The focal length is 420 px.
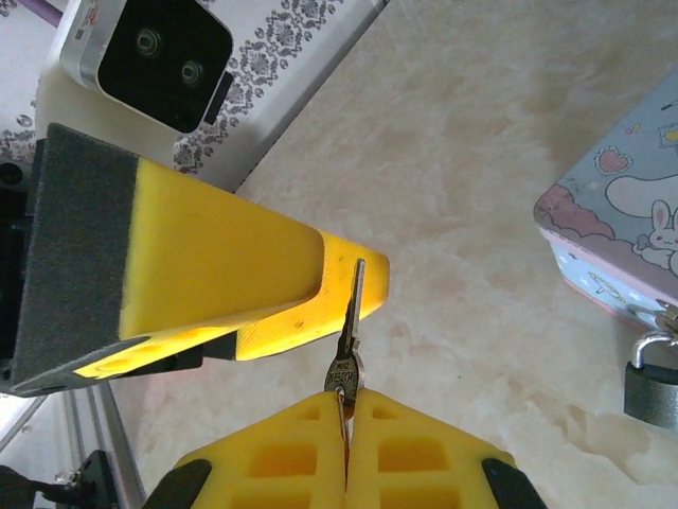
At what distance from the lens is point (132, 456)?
1.404 feet

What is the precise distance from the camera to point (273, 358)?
15.29 inches

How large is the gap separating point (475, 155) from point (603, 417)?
238 mm

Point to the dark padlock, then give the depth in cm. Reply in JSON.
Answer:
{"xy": [652, 382], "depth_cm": 20.1}

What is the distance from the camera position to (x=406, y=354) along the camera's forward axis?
0.314 m

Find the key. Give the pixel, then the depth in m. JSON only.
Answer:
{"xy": [350, 318], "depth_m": 0.103}

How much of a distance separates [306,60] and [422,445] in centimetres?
68.9

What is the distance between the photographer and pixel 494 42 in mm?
448

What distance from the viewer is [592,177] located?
0.222 m

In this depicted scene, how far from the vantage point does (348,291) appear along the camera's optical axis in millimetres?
127

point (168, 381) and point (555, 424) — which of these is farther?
point (168, 381)

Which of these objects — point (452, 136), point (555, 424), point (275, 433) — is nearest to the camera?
point (275, 433)

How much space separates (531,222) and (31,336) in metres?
0.313

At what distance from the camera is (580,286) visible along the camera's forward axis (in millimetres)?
259

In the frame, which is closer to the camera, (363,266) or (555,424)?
(363,266)

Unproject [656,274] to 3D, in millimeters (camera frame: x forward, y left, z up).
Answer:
(181, -140, -7)

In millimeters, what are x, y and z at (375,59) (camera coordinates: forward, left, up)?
(573, -50, 275)

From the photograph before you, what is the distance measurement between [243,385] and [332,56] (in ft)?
1.784

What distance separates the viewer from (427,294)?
0.332 m
